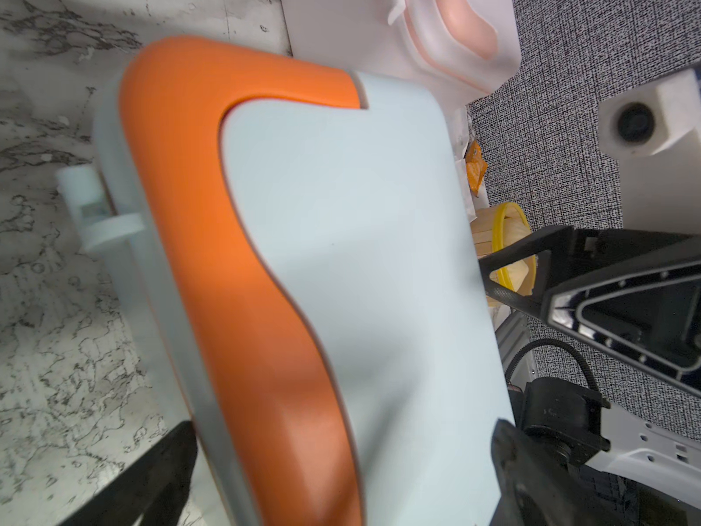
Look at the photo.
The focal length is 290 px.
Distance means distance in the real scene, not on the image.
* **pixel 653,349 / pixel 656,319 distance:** 13 mm.
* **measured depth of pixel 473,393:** 157 mm.
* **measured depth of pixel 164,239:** 70 mm.
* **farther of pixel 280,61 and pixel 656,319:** Pixel 656,319.
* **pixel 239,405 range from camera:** 76 mm.
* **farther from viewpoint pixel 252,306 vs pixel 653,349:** Pixel 653,349.
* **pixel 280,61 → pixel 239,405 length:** 95 mm.
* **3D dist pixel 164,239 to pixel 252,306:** 26 mm.
